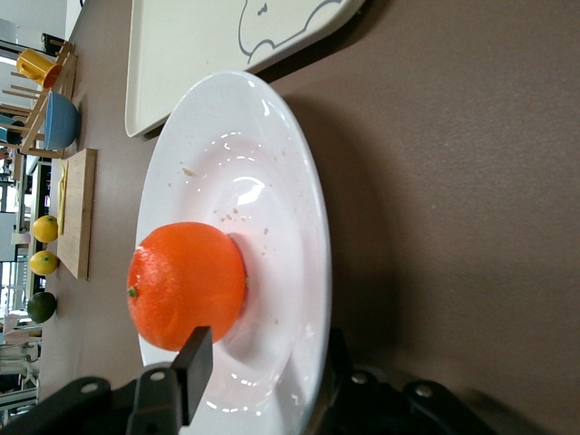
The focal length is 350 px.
| the plate at pixel column 246, row 181 distance to camera | 8.8 in |
| further back: pixel column 445, row 253 or pixel column 216, row 121 | Pixel column 216, row 121 |
| pixel column 65, row 227 vs pixel column 263, row 231 nearer | Pixel column 263, row 231 |
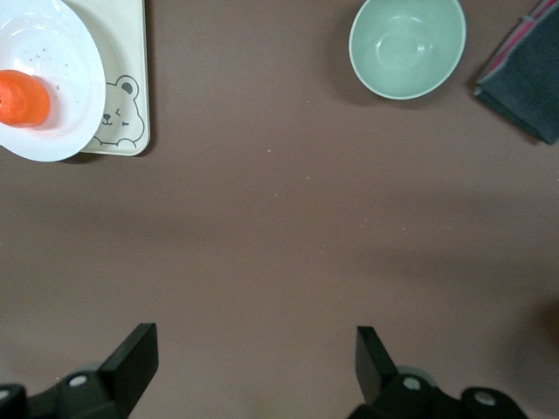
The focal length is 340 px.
| the plate at pixel column 52, row 35 distance to camera | 18.7 in |
| pixel column 86, row 246 vs pixel column 252, row 171 nearer | Pixel column 252, row 171 |
